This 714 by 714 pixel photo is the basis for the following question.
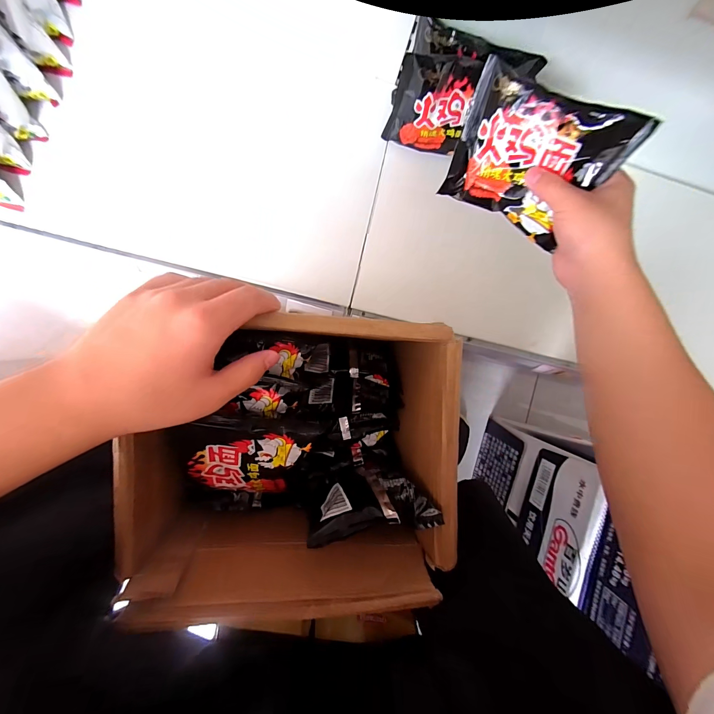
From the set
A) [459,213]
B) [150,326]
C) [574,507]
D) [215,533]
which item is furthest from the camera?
[459,213]

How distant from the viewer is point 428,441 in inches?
12.82

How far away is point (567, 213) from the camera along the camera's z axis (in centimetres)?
30.5

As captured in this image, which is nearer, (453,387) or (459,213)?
(453,387)

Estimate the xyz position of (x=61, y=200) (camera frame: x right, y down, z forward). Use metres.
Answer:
(-0.429, -0.228, 0.478)

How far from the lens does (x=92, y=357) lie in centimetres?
18.9

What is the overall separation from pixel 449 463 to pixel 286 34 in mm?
659

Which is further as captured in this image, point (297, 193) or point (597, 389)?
point (297, 193)

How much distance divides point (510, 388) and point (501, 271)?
0.256 m

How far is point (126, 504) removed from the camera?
0.272 m

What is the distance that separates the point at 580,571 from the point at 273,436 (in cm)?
41.1

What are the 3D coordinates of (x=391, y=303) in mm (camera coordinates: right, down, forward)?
(67, -103, 636)

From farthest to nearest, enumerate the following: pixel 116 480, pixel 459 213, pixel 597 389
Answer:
pixel 459 213, pixel 597 389, pixel 116 480

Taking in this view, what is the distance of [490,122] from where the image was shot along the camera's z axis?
33.3cm

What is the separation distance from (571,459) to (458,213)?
0.410m

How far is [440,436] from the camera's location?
0.303 metres

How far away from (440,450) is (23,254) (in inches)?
36.70

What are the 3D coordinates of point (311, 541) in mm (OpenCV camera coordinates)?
(-36, 149, 265)

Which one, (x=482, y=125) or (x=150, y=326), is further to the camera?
(x=482, y=125)

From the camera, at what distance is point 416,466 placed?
356 millimetres

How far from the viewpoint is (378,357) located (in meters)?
0.434

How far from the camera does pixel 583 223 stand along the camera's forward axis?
0.975ft

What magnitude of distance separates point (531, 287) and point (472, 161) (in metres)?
0.245
